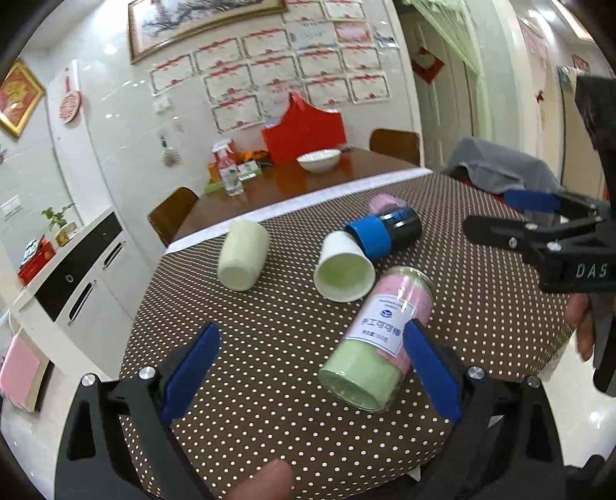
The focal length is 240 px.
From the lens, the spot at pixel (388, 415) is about seventeen centimetres away.
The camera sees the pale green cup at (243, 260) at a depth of thirty-four centimetres.
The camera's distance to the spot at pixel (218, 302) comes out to thirty-six centimetres.
